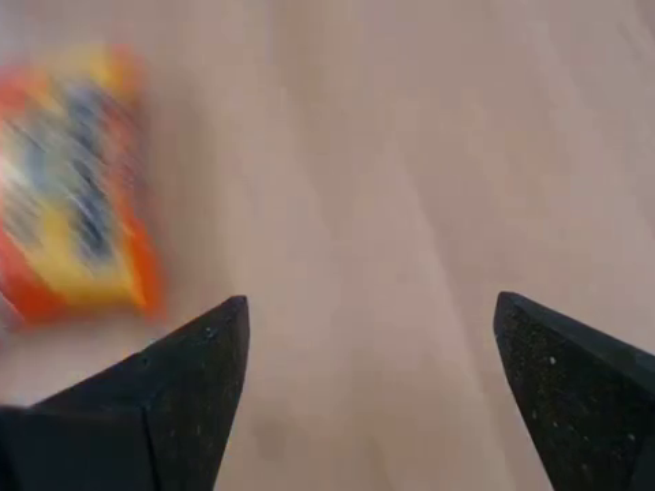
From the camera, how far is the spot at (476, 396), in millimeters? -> 176 mm
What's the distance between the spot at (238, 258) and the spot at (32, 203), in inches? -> 3.3 in
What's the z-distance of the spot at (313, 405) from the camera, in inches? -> 7.1 in
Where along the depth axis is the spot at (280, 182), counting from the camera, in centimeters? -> 21.4 cm
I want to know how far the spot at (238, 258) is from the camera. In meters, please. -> 0.203 m
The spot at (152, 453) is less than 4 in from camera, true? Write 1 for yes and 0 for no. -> 1
